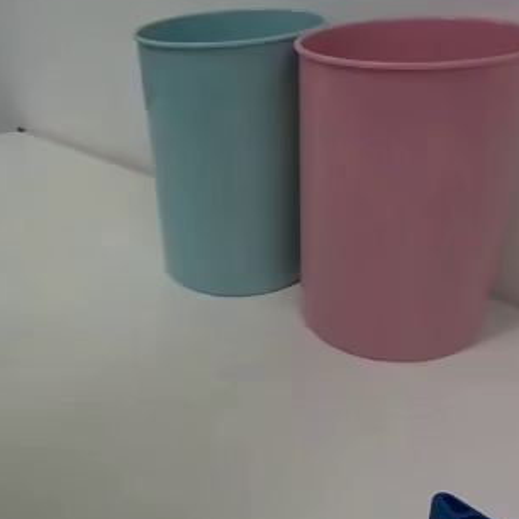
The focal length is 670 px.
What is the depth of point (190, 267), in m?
0.62
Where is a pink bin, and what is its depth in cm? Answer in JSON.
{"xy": [412, 184], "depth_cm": 43.8}
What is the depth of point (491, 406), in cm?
46.5
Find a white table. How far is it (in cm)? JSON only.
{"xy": [114, 463], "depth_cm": 44.8}
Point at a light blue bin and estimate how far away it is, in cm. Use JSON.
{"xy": [226, 151], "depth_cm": 53.8}
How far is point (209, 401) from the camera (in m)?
0.50
